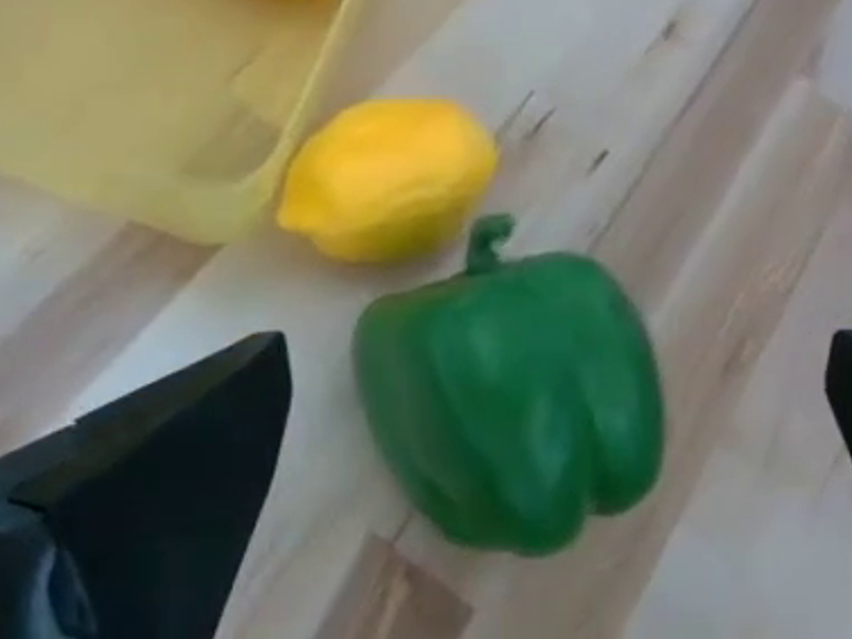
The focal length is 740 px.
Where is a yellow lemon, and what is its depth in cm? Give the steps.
Pixel: (389, 179)
Edge pixels: (338, 258), (434, 98)
Apparent size = sqrt((434 - 338)**2 + (258 - 98)**2) = 187 px
Actual size ~ 5.7 cm
Distance from the camera = focal length * actual size / apparent size = 740 * 5.7 / 187 = 22.6 cm
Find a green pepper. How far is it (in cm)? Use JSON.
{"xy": [509, 391], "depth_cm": 17.3}
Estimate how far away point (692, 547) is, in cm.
24.7
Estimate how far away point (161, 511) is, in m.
0.074
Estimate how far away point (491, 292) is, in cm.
18.2
